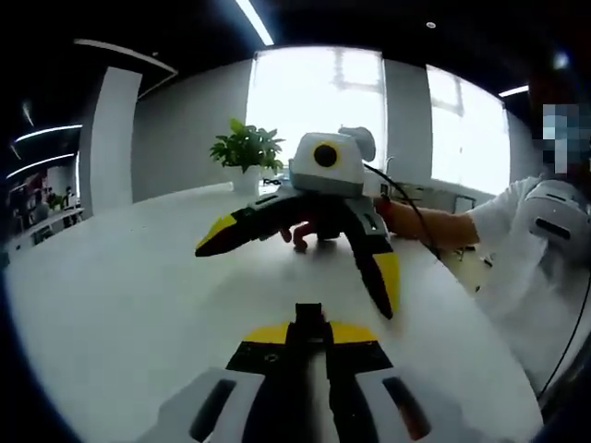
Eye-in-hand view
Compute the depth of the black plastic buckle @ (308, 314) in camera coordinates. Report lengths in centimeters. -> Close to 13.5 cm.
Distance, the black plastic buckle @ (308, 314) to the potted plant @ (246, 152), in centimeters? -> 82.9 cm or so.
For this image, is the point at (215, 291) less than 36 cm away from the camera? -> yes
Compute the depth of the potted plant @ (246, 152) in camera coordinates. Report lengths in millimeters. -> 800 mm or so.
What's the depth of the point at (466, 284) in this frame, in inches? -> I'd estimate 51.8 in.
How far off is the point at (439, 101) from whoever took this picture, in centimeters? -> Close to 171.3 cm.
